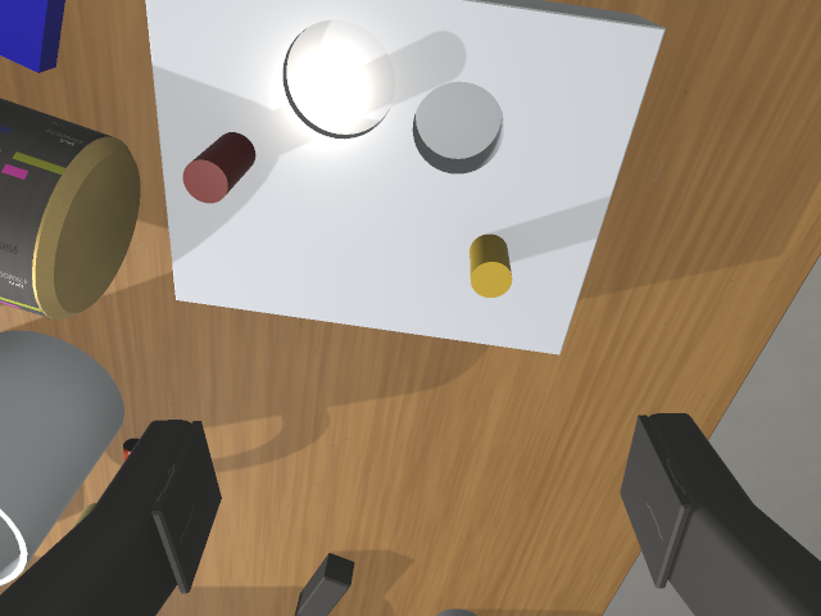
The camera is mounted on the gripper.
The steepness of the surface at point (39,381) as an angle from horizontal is 90 degrees.
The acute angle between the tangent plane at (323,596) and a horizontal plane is 0 degrees.
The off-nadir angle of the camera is 32 degrees.
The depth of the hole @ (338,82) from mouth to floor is 5 millimeters.
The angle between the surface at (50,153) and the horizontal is 68 degrees.
